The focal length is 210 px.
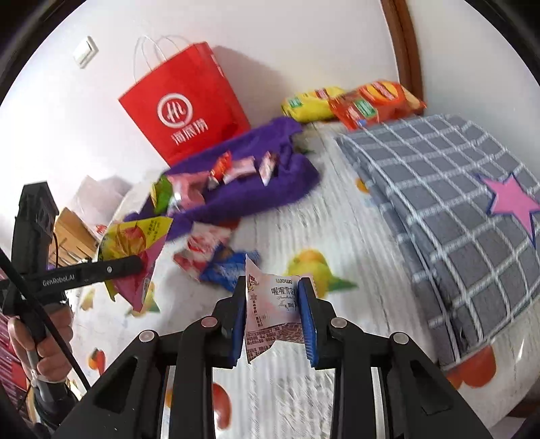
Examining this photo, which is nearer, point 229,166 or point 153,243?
point 153,243

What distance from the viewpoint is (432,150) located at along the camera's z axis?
21.0cm

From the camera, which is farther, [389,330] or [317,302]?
[389,330]

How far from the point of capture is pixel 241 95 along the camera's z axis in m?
0.46

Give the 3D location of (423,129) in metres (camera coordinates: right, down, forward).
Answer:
(0.239, -0.160, 0.239)

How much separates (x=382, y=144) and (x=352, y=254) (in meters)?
0.17

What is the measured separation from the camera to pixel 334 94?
0.39m

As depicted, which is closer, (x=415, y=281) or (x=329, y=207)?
(x=415, y=281)

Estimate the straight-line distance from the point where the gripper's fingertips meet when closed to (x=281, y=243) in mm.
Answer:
111

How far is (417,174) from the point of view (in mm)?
190

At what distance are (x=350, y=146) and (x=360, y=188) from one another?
0.06m

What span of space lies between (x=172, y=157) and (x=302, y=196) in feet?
1.27

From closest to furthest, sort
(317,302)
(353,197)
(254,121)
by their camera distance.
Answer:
(317,302), (353,197), (254,121)

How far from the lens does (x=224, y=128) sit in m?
0.42

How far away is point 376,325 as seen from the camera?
0.14m

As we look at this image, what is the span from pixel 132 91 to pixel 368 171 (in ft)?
1.63

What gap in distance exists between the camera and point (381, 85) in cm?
30.5

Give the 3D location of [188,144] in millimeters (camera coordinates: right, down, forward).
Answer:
(-208, -205, 443)

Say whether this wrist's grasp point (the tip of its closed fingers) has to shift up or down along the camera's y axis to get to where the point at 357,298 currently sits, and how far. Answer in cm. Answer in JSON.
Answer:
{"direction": "down", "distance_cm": 2.4}

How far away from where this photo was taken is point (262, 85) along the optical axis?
1.446 ft

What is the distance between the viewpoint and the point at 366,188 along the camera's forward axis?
0.23 metres

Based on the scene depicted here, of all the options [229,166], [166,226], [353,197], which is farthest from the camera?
[229,166]

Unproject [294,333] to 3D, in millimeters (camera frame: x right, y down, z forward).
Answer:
(12, 60, 110)

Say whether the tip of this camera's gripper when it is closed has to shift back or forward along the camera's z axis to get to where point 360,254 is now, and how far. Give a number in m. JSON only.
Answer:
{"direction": "forward", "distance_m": 0.064}

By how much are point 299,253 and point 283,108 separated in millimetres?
384

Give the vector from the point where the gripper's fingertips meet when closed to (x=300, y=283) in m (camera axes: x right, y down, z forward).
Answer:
(0.014, -0.006, -0.014)

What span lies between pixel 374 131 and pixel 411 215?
180mm
